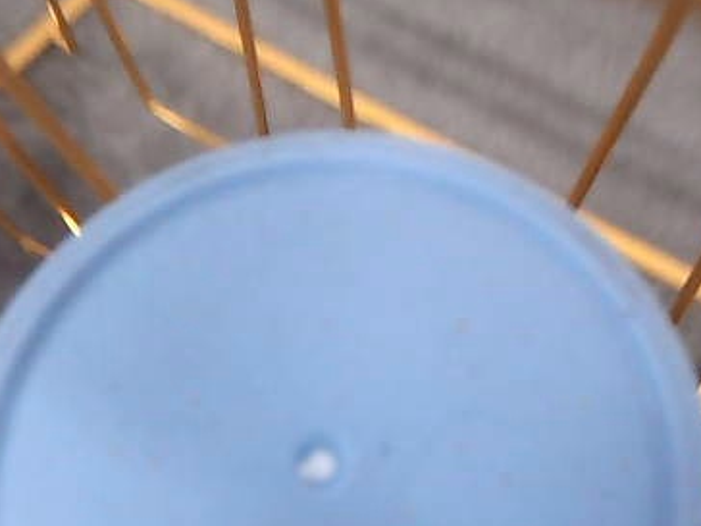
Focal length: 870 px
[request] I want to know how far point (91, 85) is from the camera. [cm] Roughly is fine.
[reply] About 28cm
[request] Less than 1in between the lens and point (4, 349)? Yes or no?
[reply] No
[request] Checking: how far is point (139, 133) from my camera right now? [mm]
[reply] About 269mm
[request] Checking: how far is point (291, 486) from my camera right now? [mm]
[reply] About 70mm
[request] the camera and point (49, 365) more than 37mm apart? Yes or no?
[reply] Yes
